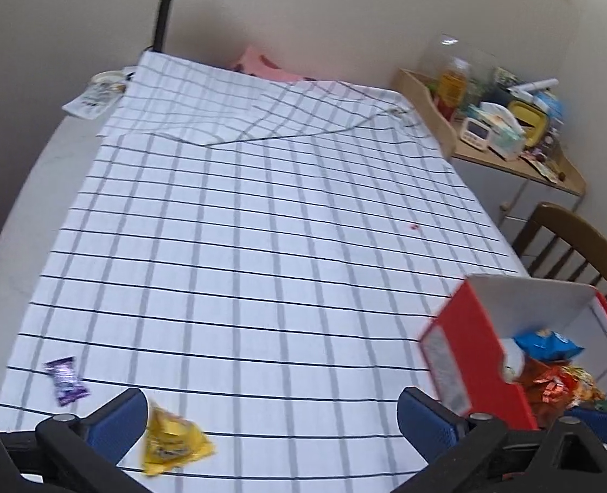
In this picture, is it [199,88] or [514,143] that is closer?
[199,88]

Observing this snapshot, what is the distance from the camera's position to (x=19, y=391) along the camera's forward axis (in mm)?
276

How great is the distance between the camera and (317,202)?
23.82 inches

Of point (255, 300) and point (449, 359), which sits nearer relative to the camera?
point (449, 359)

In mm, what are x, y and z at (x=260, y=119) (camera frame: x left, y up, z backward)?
(81, 249, -761)

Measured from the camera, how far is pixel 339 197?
0.635m

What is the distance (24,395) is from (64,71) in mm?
885

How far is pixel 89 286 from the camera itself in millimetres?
383

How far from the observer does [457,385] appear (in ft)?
1.232

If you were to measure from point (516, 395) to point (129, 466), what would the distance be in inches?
12.89

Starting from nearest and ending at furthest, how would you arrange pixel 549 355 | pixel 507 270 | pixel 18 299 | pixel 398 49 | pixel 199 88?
pixel 18 299 < pixel 549 355 < pixel 507 270 < pixel 199 88 < pixel 398 49

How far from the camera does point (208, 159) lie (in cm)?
61.6

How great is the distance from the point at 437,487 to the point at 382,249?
512 mm

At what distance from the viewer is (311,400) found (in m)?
0.360

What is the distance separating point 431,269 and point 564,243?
699 millimetres

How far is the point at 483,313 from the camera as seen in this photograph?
1.163 ft

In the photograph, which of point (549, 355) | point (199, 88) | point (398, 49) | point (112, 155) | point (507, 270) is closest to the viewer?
point (549, 355)

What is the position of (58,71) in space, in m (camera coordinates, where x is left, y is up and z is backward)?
(0.604, 0.470, -0.830)

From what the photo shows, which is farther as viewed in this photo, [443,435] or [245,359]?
[245,359]

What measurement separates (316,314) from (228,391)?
0.138m

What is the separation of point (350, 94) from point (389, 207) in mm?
393

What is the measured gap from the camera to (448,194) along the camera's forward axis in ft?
2.497

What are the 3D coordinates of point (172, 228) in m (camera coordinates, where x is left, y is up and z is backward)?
(0.160, 0.024, -0.480)
